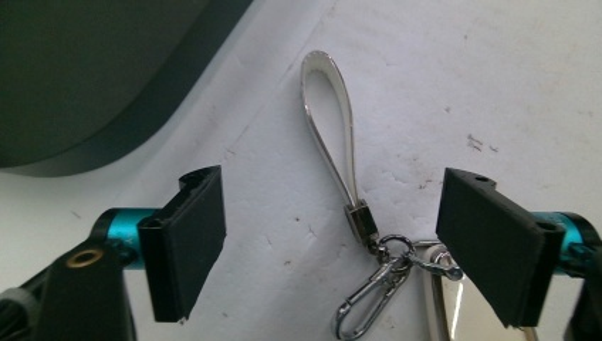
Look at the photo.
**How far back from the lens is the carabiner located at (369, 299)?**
~141 millimeters

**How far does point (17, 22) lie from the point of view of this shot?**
~166 millimeters

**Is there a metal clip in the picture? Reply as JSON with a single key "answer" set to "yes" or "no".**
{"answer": "yes"}

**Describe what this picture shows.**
Two black gripper fingers are spread apart over a scuffed white surface, with a looped strap joined to metal clips and a shiny item between and beside them, and a large dark object in the upper left corner.

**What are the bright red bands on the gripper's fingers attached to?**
The bands are blue-teal, not red; they're next to the black finger pads.

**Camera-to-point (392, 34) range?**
~164 millimeters

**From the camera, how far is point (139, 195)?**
~152 millimeters

